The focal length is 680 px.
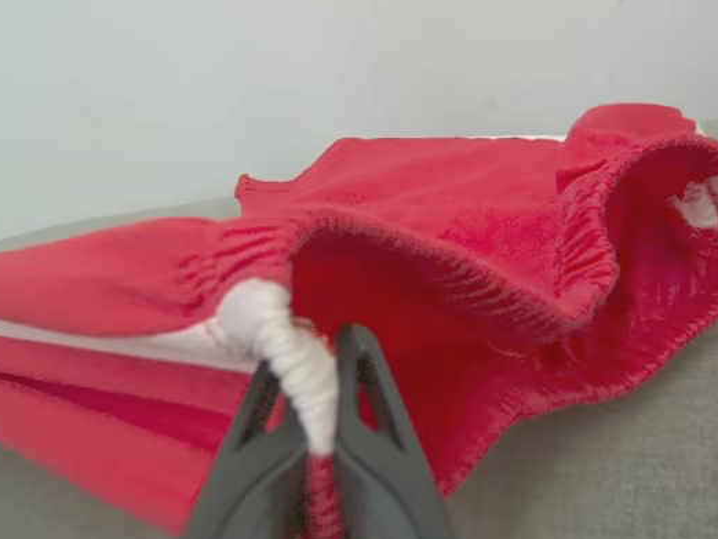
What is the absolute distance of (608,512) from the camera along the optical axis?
0.157 m

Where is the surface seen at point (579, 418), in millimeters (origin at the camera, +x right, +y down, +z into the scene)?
(56, 38, 178)

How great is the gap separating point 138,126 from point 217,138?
96 millimetres

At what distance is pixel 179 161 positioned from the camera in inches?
29.52

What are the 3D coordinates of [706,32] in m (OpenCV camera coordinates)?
(0.262, -0.180, 0.514)

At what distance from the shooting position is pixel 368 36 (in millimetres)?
592

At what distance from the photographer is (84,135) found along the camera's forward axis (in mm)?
765

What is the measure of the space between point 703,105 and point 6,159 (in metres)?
0.778

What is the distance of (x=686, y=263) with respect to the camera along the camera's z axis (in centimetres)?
18.3

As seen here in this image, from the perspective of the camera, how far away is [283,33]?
614mm

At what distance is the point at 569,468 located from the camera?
6.64 inches

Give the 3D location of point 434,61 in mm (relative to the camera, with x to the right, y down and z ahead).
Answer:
(65, -182, 590)

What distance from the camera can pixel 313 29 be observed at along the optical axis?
1.978ft

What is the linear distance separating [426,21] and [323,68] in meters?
0.108

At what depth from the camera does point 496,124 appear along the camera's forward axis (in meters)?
0.611
